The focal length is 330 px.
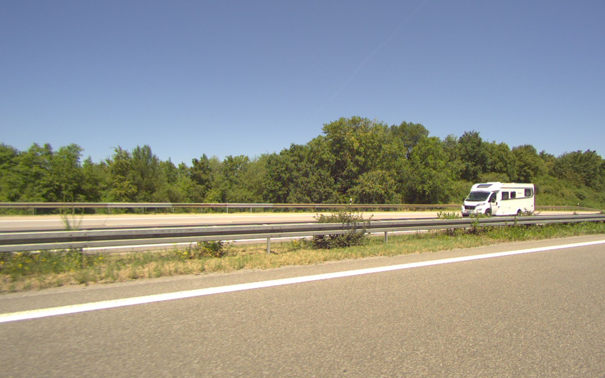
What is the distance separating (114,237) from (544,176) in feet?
265

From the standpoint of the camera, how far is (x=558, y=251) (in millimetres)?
8808

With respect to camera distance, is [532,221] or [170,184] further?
[170,184]

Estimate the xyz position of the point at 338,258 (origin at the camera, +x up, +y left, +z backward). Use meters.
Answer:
(-1.56, -0.84, -7.62)

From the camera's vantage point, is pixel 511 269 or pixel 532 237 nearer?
pixel 511 269

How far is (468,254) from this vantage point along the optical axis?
812 centimetres

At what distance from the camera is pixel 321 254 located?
776 cm

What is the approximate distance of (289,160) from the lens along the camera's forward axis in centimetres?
5797

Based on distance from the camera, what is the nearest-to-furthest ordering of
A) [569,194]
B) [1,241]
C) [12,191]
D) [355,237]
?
[1,241] → [355,237] → [12,191] → [569,194]

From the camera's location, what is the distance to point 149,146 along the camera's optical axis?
6050 centimetres

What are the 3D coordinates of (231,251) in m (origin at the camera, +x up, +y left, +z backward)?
(-1.45, 1.69, -7.89)

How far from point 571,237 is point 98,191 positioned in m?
62.6

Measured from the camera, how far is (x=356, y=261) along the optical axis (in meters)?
7.19

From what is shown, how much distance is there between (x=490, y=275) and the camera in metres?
6.02

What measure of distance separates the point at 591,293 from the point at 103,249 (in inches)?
352

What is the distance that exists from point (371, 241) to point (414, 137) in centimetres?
5569

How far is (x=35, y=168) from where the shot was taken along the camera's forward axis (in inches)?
1930

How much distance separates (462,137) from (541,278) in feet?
199

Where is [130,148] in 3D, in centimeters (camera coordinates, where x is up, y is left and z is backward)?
(693, 3068, -5934)

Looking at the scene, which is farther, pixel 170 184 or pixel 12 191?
pixel 170 184

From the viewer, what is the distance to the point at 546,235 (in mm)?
12638

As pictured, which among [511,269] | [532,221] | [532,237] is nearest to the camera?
[511,269]

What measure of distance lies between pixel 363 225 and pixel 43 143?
199ft
